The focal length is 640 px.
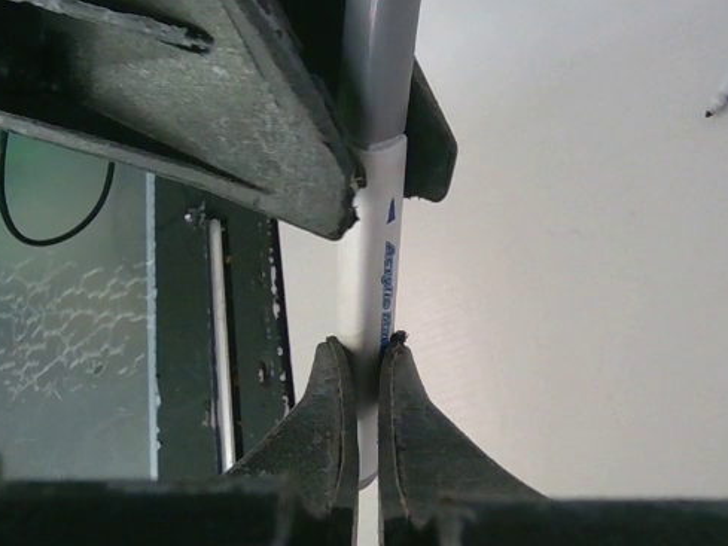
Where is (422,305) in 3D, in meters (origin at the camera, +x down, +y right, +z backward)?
(0.020, 0.035, -0.389)

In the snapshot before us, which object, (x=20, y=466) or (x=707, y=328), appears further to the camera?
(x=20, y=466)

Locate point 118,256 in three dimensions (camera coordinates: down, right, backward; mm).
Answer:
(-14, -212, -559)

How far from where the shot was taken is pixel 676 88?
1.119 feet

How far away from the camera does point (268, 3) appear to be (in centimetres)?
10.1

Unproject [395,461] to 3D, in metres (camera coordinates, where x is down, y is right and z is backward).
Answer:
(0.024, 0.004, -0.082)

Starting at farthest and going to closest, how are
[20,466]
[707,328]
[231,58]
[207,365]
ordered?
1. [20,466]
2. [207,365]
3. [707,328]
4. [231,58]

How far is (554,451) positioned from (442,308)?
103 millimetres

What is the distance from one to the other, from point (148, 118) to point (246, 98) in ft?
0.08

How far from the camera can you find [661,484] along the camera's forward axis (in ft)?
0.97

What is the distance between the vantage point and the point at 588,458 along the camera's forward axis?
12.38 inches

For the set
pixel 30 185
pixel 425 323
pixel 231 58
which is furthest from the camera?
pixel 30 185

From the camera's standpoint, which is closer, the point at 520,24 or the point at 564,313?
the point at 564,313

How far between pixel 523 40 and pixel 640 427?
0.798 ft

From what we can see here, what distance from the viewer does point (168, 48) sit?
10.8 cm

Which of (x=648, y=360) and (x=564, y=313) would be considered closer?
(x=648, y=360)

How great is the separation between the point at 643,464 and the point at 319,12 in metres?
0.27

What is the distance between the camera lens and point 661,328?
31.3cm

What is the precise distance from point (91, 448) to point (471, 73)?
0.40 m

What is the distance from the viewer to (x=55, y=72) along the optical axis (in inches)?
4.95

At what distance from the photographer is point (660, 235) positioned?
0.33 m

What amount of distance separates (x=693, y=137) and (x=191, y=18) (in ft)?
0.99

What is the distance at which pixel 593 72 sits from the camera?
37.0 centimetres
